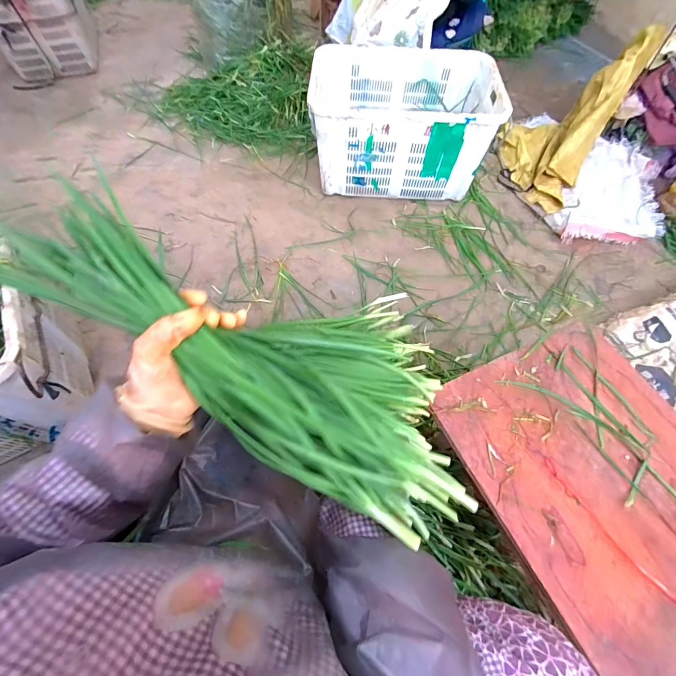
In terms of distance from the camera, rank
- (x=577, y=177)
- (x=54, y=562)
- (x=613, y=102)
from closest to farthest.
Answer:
(x=54, y=562)
(x=613, y=102)
(x=577, y=177)

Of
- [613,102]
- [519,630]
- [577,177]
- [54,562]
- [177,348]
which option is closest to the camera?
[54,562]

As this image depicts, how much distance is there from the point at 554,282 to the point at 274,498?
129.4 cm

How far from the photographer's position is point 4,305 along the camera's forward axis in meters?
0.719

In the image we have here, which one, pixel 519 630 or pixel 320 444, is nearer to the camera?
pixel 320 444

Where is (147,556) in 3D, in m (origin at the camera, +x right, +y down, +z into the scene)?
(-0.137, 0.158, 0.247)

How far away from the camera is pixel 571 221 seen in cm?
138.9

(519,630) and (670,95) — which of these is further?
(670,95)

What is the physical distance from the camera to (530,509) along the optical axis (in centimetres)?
52.4

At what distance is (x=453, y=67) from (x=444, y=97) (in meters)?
0.106

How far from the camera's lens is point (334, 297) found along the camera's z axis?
4.011ft

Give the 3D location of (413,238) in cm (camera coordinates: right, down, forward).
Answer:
(30.1, -39.8, 137.6)

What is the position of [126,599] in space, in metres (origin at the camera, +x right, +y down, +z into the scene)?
(-0.132, 0.163, 0.214)

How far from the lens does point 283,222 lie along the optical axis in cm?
141.4

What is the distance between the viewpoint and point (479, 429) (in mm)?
582

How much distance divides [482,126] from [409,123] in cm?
25.6

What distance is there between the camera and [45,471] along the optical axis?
295 millimetres

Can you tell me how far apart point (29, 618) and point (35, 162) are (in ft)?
6.276

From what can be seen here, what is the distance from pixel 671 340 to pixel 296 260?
4.327ft

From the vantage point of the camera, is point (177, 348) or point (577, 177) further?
point (577, 177)

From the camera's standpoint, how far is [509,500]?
0.530m

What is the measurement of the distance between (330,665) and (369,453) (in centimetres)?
15.3

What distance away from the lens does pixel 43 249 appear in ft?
0.961
